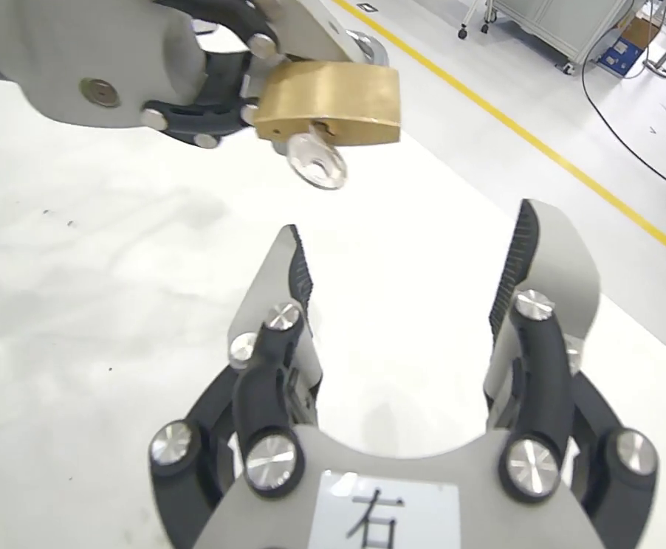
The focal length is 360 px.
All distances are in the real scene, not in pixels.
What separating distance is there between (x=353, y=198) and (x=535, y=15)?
3.117 m

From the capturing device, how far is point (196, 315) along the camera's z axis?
288mm

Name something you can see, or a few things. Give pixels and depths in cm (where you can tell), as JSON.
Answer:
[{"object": "silver key", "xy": [315, 166]}, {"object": "brass padlock", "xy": [327, 103], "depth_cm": 13.9}]

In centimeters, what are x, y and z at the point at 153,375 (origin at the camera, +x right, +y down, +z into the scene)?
(-11.7, 6.6, 26.5)

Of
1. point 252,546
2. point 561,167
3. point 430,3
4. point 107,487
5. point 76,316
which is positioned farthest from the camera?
point 430,3

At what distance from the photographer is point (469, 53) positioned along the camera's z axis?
7.112 feet

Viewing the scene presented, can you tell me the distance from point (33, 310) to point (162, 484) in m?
0.258

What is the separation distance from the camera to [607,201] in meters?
1.590

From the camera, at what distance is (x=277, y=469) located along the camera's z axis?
0.229ft

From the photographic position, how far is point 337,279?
0.320 metres

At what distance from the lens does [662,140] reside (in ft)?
6.775

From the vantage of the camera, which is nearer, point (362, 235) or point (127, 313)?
point (127, 313)

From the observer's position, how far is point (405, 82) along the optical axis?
72.28 inches

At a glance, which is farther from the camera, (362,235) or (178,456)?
(362,235)

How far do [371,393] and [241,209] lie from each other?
19.7cm

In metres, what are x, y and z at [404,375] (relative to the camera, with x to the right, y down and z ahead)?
(0.061, 0.079, 0.288)

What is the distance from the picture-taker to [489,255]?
358mm

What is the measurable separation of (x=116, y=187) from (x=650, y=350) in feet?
1.780
